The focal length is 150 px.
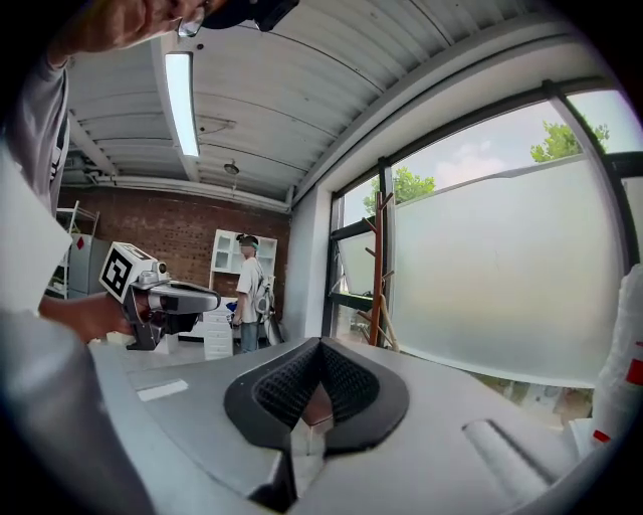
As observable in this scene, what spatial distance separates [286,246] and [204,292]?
2.749m

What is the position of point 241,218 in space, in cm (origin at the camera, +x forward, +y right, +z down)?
(250.7, -145.4, -74.4)

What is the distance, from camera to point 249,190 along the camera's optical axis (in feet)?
8.745

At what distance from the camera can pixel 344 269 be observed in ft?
6.584

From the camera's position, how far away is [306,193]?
240.7 cm

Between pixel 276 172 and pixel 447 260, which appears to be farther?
pixel 276 172

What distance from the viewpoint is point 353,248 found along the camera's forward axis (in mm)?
1871

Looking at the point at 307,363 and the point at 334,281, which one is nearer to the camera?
the point at 307,363

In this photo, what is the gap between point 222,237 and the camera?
209.8 centimetres

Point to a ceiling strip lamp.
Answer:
[181, 91]

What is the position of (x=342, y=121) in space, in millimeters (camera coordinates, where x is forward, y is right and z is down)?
(1259, 210, -1456)

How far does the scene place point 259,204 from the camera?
2.511m

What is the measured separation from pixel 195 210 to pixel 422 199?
3210mm

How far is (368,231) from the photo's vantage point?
5.235 feet

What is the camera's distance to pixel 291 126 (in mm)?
1336

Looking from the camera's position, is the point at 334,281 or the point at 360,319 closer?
the point at 360,319

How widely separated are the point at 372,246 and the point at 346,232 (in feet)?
1.284

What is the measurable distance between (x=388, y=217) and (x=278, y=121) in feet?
5.031
